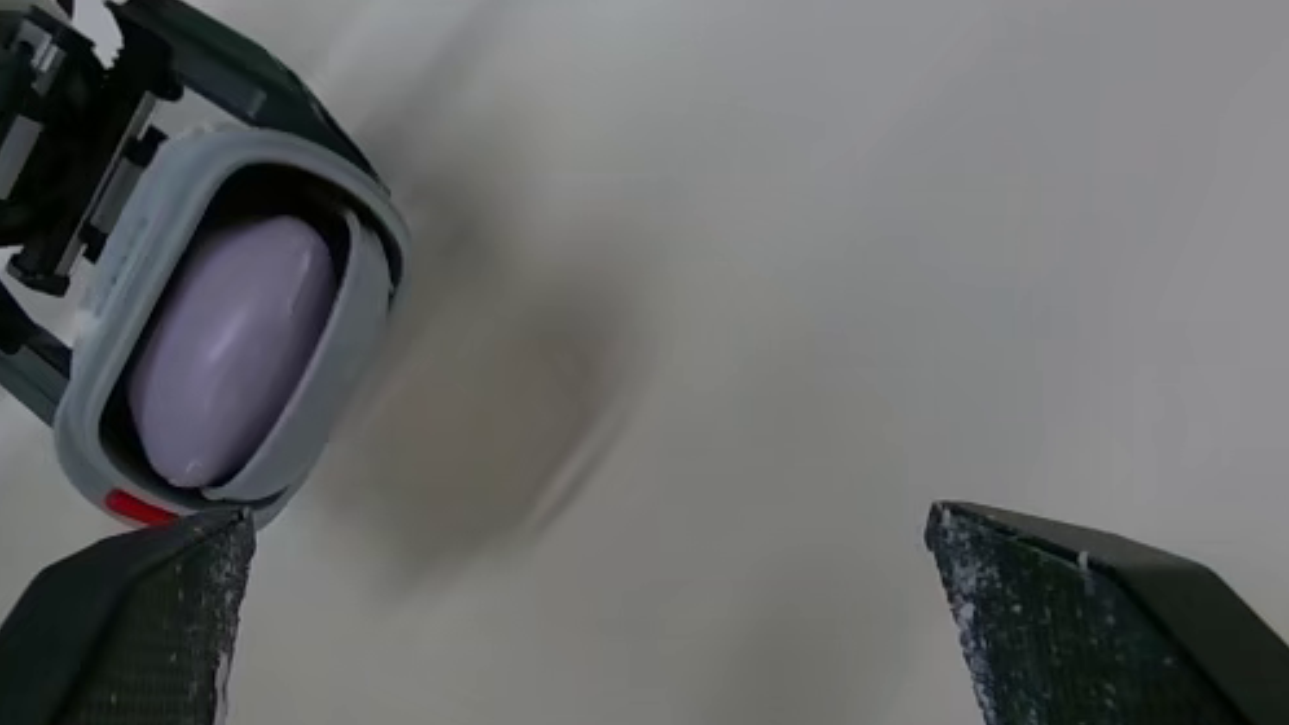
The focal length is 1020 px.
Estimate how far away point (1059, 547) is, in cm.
8.1
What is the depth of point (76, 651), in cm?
6.6
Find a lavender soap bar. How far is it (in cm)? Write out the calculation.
Location: (231, 348)
Opposite edges: (163, 475), (293, 216)
Span in pixels = sqrt((293 - 163)**2 + (475 - 216)**2) = 290 px
Actual span ~ 4.9 cm
Distance from the camera = focal length * actual span / span in pixels = 1020 * 4.9 / 290 = 17.2 cm
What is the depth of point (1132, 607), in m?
0.071
